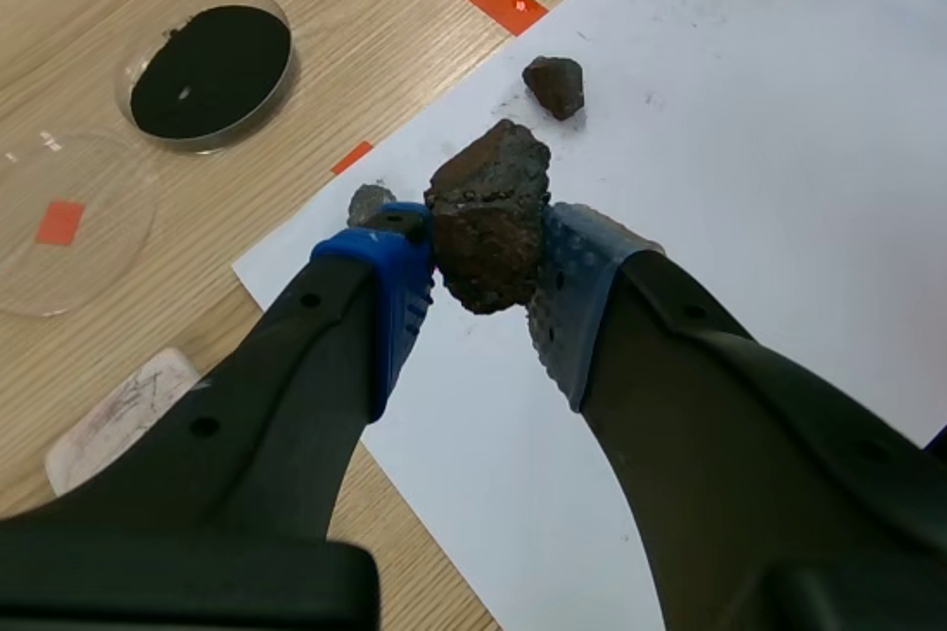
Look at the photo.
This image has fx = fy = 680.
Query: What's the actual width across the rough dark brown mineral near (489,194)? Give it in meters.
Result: The rough dark brown mineral near (489,194): about 0.022 m.
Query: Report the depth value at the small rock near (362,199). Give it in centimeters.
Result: About 26.0 cm.
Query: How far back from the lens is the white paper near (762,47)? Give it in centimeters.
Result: 27.9 cm.
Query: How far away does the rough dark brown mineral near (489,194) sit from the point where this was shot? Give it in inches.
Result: 5.4 in.
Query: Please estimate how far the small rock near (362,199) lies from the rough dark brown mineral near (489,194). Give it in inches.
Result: Around 5.0 in, point to point.
